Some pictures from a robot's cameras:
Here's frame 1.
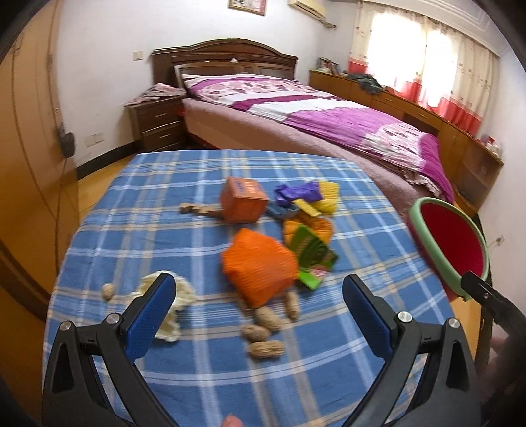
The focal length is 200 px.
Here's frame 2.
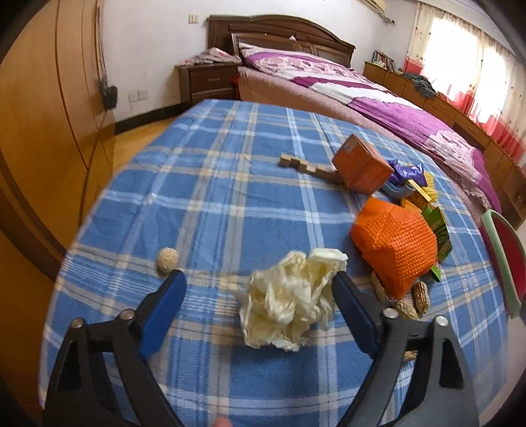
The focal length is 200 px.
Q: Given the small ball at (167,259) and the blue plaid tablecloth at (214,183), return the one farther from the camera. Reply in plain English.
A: Between the small ball at (167,259) and the blue plaid tablecloth at (214,183), the object deeper in the scene is the blue plaid tablecloth.
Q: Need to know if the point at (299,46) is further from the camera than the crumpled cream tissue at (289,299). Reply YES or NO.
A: YES
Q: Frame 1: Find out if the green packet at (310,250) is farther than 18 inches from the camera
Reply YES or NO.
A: NO
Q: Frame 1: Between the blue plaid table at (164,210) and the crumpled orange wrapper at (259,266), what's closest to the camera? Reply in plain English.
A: Of the crumpled orange wrapper at (259,266) and the blue plaid table at (164,210), the one nearer the lens is the crumpled orange wrapper.
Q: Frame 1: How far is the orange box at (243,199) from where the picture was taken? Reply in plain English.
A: The depth of the orange box at (243,199) is 9.7 inches.
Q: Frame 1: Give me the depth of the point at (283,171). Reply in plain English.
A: The camera's distance to the point at (283,171) comes out to 16.0 inches.
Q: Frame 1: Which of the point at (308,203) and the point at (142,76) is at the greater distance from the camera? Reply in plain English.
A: Out of the point at (308,203) and the point at (142,76), the one further from the camera is the point at (142,76).
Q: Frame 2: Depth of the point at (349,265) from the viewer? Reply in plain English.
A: The distance from the camera to the point at (349,265) is 5.9 inches.
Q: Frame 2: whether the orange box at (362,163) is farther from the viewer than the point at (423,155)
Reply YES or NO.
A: NO
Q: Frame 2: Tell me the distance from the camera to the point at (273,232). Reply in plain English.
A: Relative to the camera, the point at (273,232) sits at a depth of 6.5 inches.
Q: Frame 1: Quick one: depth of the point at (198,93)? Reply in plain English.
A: Along the camera's viewing axis, the point at (198,93) is 55.8 inches out.
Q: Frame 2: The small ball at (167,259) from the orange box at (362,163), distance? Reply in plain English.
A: The 3D distance between the small ball at (167,259) and the orange box at (362,163) comes to 7.5 inches.
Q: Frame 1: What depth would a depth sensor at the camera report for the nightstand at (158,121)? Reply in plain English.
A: The camera is separated from the nightstand at (158,121) by 53.4 inches.
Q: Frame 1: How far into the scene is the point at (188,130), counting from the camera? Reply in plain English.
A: The point at (188,130) sits 60.0 inches from the camera.
